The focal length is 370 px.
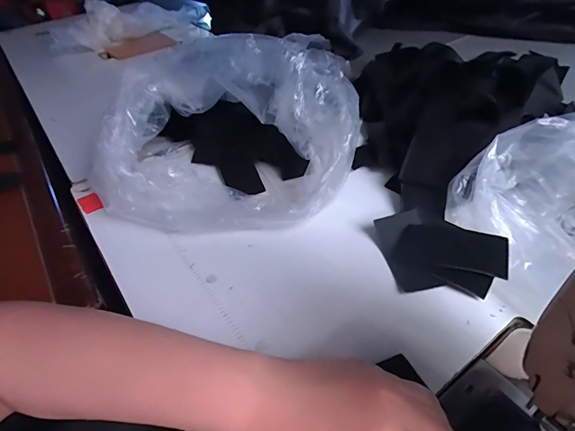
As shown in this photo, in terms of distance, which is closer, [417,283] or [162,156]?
[417,283]

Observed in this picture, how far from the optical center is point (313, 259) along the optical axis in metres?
0.41

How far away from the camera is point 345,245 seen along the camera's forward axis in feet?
1.36

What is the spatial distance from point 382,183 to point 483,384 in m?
0.28

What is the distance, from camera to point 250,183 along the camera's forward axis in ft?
1.71

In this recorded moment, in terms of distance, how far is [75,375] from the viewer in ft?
0.81

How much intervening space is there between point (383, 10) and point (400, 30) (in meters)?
0.08

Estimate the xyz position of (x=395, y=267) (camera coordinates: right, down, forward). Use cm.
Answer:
(11.5, 5.6, 39.8)

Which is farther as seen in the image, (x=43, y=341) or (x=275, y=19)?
(x=275, y=19)

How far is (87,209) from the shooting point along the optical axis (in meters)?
0.51

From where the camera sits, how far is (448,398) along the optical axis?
0.30 meters

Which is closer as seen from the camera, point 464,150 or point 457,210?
point 457,210

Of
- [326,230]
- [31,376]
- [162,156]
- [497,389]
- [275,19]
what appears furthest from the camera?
[275,19]

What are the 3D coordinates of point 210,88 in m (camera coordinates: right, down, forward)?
(-0.100, -0.166, 0.486)

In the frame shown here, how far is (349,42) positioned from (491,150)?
1.814ft

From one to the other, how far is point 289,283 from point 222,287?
0.237ft

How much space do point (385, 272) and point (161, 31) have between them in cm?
114.0

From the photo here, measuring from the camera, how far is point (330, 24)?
85.7 centimetres

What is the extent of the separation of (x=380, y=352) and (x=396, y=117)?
38.4cm

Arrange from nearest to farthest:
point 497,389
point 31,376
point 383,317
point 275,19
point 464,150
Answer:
1. point 31,376
2. point 497,389
3. point 383,317
4. point 464,150
5. point 275,19

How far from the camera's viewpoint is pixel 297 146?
0.50 metres

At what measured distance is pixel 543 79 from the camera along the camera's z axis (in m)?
0.54

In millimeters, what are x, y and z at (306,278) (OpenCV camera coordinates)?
(20, 66, 391)
